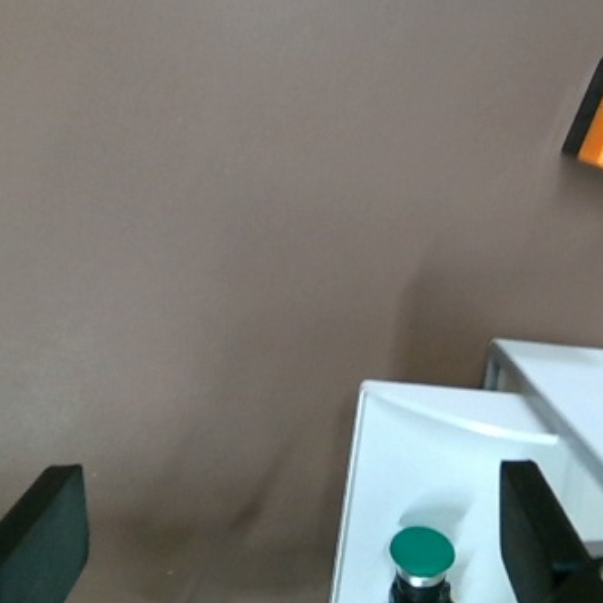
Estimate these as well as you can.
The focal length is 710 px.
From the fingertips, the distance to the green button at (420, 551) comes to 308 mm.
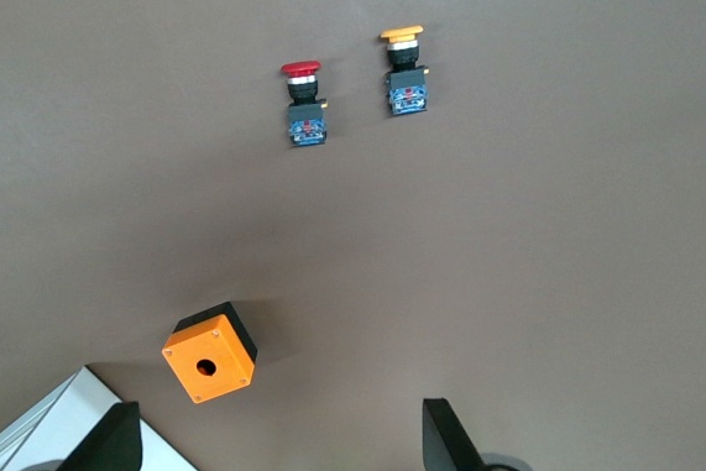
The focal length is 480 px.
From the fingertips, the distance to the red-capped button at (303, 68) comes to 352 mm.
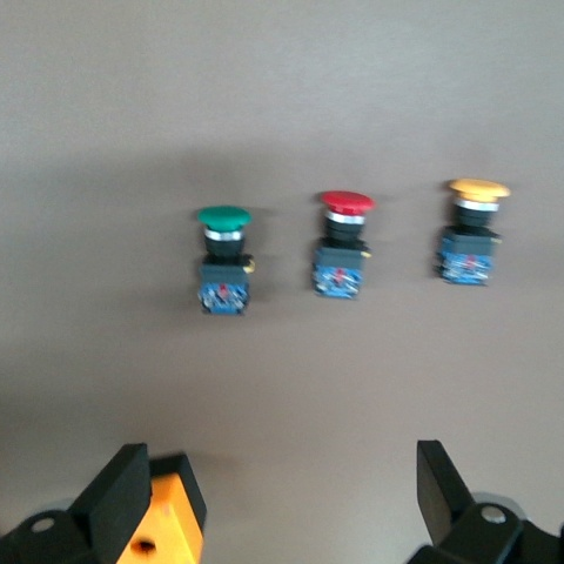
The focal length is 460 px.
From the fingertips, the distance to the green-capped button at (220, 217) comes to 201 mm.
